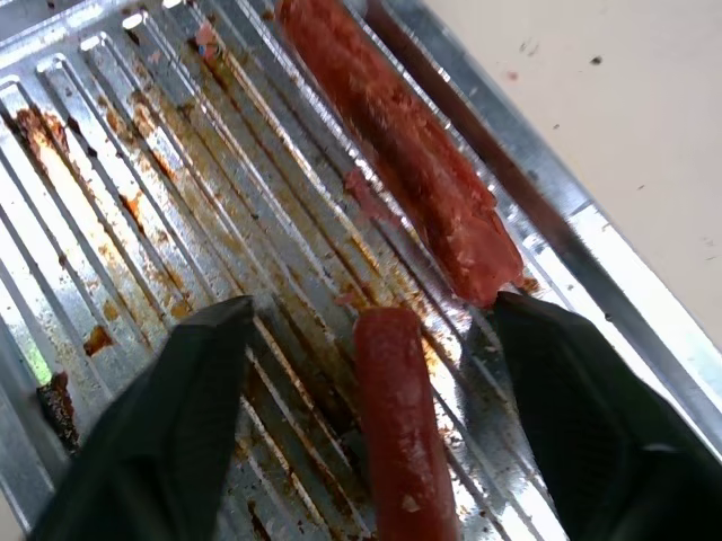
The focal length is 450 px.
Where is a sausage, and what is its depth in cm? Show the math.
Pixel: (412, 490)
Edges: (365, 431), (434, 421)
Span in pixels = √((434 - 365)² + (431 - 421)²) = 70 px
Actual span ≈ 1.4 cm
Depth = focal length × actual span / span in pixels = 450 × 1.4 / 70 = 9.0 cm
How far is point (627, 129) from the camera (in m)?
0.122
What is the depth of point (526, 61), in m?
0.127
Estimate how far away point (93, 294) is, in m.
0.107
